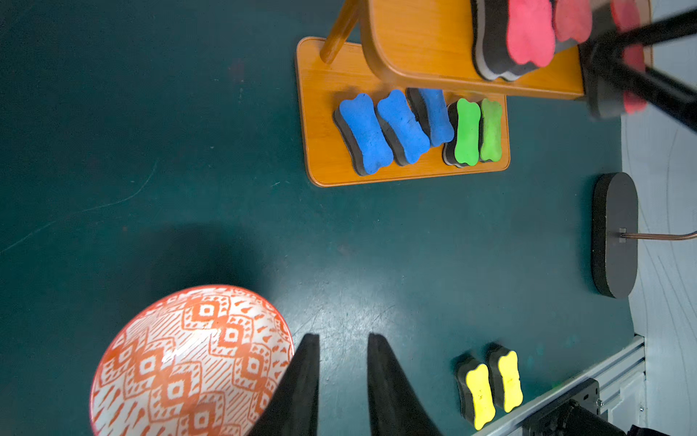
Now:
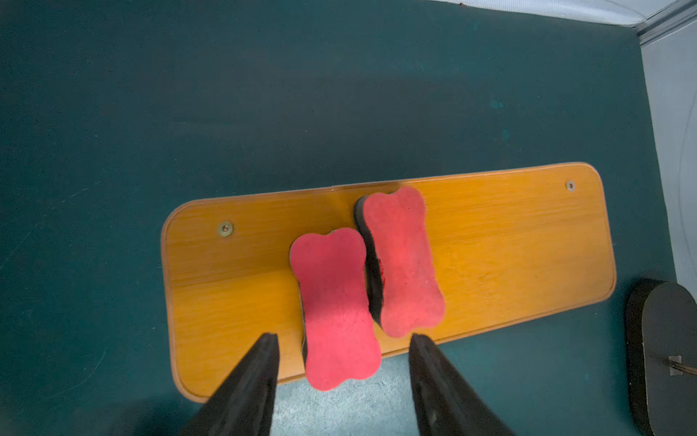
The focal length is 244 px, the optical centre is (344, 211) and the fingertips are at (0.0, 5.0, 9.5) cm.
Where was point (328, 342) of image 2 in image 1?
[520, 20]
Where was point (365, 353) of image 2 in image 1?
[545, 42]
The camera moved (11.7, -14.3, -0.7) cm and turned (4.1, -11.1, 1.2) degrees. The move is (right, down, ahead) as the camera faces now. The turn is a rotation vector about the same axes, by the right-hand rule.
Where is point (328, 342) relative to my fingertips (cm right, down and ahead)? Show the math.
In image 1: (520, 20)
Lens distortion: small
Corrected for the turn = (520, 20) rotated by (-4.1, 11.1, -1.2) degrees = (586, 12)
Disparity in y = 12 - 342 = -330 px
Pixels from centre = 12 - 211 = -199 px
Depth = (focal length * move down - pixels from centre * move ahead) / disparity = (244 * (-14.3) - (-199) * (-0.7)) / (-330) = (-3489.2 - 139.3) / (-330) = -3628.5 / (-330) = 11.0 cm
Right of the camera: about -0.7 cm
Down from the camera: about 5.6 cm
From the fingertips = (right, down, depth) - fingertips = (-0.7, 5.6, 11.0) - (0.0, 5.0, 9.5) = (-0.7, 0.6, 1.5) cm
Between the fingers? maybe
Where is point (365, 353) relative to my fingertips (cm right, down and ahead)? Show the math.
In image 1: (545, 42)
Lens distortion: small
Corrected for the turn = (545, 42) rotated by (-4.1, 11.1, -1.2) degrees = (622, 31)
Disparity in y = 31 - 353 = -322 px
Pixels from centre = 31 - 211 = -180 px
Depth = (focal length * move down - pixels from centre * move ahead) / disparity = (244 * (-14.3) - (-180) * (-0.7)) / (-322) = (-3489.2 - 126) / (-322) = -3615.2 / (-322) = 11.2 cm
Right of the camera: about 1.0 cm
Down from the camera: about 6.1 cm
From the fingertips = (right, down, depth) - fingertips = (1.0, 6.1, 11.2) - (0.0, 5.0, 9.5) = (1.0, 1.1, 1.7) cm
Between the fingers? maybe
